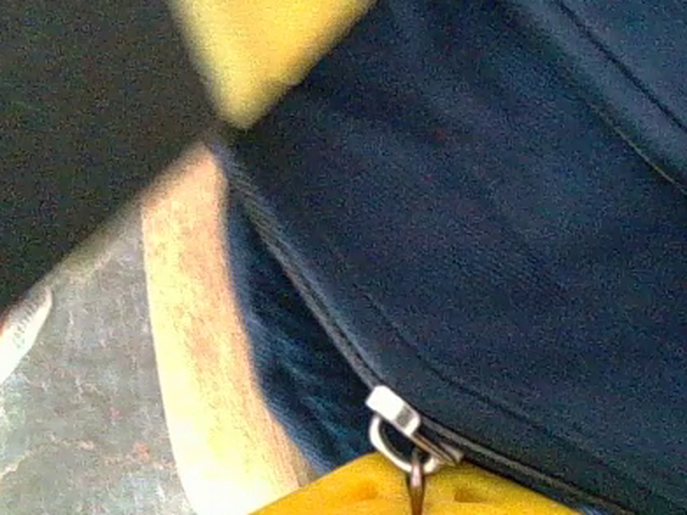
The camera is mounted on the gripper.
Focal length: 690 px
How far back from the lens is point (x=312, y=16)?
87 mm.

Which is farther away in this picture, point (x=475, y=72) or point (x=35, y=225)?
Point (x=475, y=72).

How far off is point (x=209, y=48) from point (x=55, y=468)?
344 mm.

